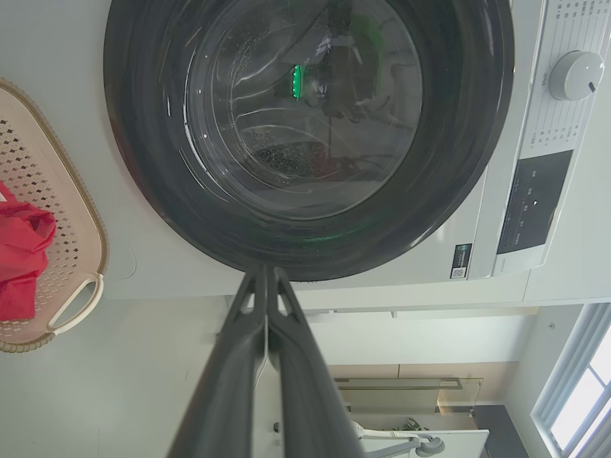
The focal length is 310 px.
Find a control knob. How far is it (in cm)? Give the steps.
Position in the image: (575, 75)
Edges: (574, 101), (577, 50)
Size in pixels = √((577 - 574)² + (101 - 50)²) = 51 px
Real size ≈ 5.4 cm
Distance = focal length · real size / size in pixels = 310 · 5.4 / 51 = 32.8 cm
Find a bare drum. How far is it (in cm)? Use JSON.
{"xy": [303, 114], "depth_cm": 41.8}
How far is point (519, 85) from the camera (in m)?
0.345
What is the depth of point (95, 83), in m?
0.371
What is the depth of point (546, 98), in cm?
35.3
